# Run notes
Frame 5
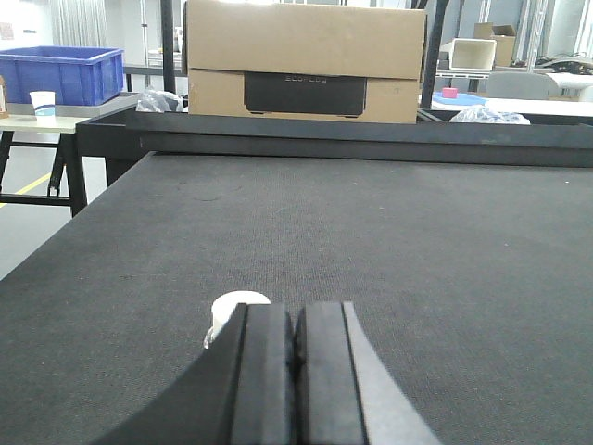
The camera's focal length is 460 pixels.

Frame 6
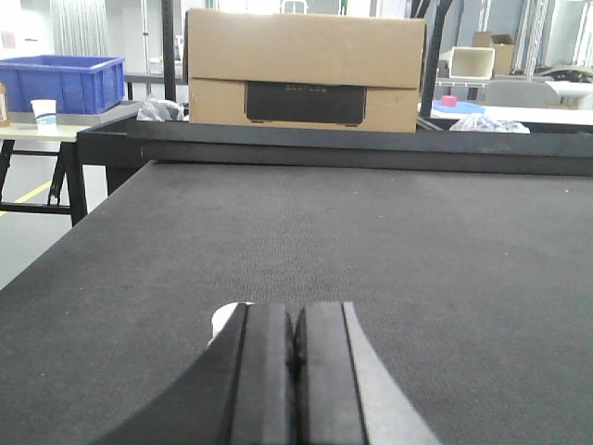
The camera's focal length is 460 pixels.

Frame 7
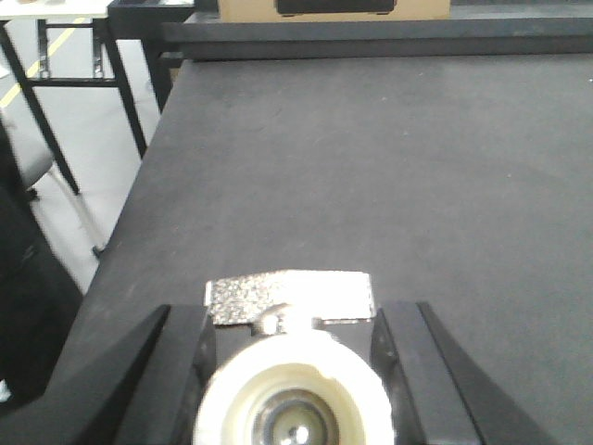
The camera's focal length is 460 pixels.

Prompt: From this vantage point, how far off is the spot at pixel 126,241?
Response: Depth: 58.0 cm.

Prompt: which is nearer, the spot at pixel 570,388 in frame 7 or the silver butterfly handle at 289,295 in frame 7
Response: It's the silver butterfly handle at 289,295 in frame 7.

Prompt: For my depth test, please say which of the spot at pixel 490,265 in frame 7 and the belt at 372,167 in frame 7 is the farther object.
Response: Looks like the belt at 372,167 in frame 7.

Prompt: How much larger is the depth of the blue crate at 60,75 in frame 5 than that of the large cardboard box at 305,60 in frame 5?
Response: About 52.1 cm.

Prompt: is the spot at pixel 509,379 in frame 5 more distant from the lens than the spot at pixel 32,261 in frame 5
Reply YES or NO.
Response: NO

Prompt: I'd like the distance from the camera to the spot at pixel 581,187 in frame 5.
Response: It's 79.7 cm away.

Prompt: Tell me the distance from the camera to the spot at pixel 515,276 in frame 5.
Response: It's roughly 48.5 cm from the lens.

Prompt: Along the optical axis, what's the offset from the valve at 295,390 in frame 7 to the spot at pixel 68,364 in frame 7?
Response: 35.9 cm, approximately.

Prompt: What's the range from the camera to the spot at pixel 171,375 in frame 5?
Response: Around 34.4 cm.

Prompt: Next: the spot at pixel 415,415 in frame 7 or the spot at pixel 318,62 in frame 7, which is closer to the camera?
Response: It looks like the spot at pixel 415,415 in frame 7 is nearer.

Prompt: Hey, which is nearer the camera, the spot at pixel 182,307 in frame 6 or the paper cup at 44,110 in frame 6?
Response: The spot at pixel 182,307 in frame 6, I think.

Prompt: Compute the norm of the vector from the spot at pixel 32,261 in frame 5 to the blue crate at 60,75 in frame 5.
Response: It's about 117.1 cm.

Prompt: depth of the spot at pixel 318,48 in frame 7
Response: Roughly 94.8 cm from the viewpoint.

